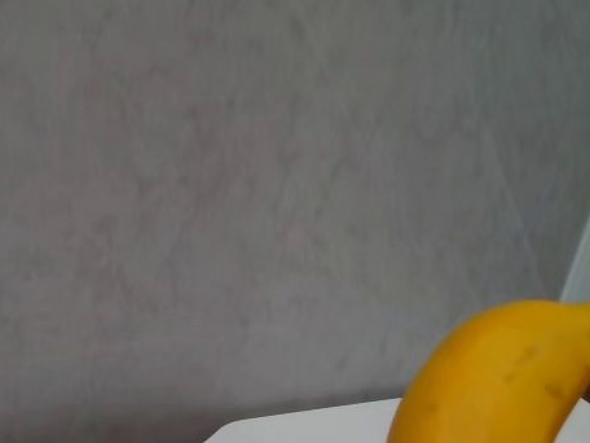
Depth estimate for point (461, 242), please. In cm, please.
70.7
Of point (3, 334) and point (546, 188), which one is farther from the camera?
point (546, 188)
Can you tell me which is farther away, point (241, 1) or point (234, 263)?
point (234, 263)
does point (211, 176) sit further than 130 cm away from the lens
no
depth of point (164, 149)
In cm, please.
52.7
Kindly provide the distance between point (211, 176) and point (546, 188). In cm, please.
34.2
